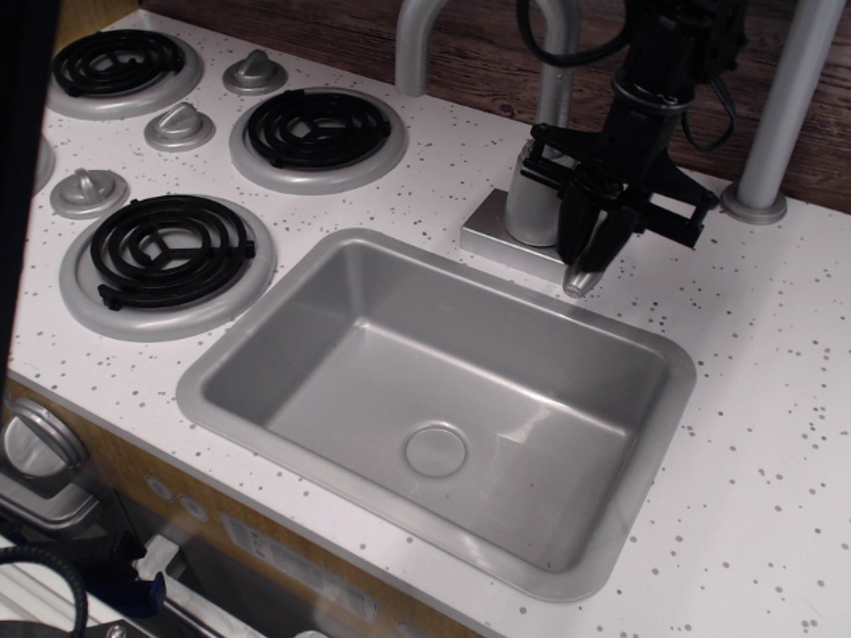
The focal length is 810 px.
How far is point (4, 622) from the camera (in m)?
0.258
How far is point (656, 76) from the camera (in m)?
0.372
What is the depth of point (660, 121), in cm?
38.4
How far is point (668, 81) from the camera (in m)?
0.369
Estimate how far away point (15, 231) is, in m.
0.144
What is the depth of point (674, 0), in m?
0.375
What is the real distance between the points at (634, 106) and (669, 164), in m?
0.059
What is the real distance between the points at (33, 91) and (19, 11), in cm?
1.3
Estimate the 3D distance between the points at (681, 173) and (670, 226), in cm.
2.8
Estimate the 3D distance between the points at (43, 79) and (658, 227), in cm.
34.6
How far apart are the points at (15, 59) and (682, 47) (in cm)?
30.0
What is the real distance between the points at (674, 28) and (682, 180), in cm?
8.5
